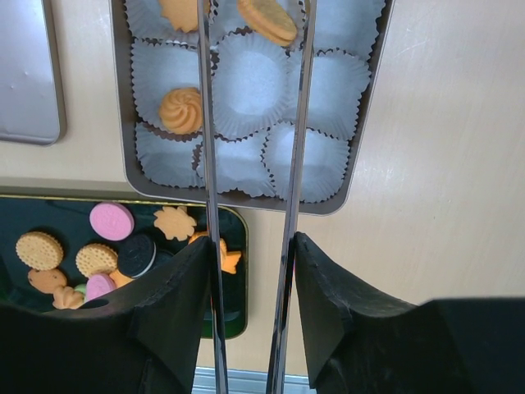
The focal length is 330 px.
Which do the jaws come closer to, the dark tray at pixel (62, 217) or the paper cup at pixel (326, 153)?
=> the paper cup
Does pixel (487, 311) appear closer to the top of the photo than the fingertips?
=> no
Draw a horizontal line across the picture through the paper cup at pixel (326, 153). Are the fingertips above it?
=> no
